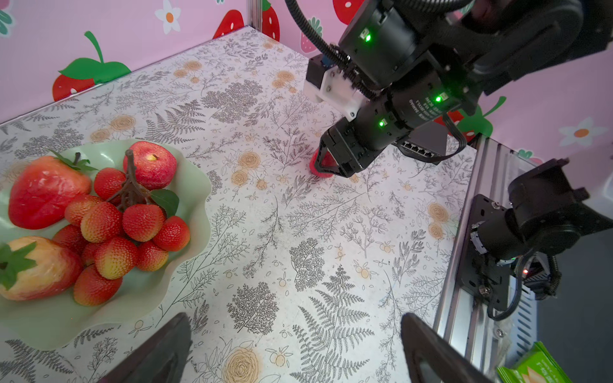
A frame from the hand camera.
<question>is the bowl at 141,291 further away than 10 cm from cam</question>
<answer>yes</answer>
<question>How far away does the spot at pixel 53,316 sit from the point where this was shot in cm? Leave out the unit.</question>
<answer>19.4</answer>
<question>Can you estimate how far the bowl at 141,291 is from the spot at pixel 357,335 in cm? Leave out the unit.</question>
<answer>26.3</answer>
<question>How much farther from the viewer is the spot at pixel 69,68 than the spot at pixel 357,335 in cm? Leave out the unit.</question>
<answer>12.2</answer>
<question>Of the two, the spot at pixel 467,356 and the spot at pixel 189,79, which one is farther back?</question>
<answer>spot at pixel 189,79</answer>
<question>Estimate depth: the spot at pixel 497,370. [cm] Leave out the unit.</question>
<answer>26.5</answer>
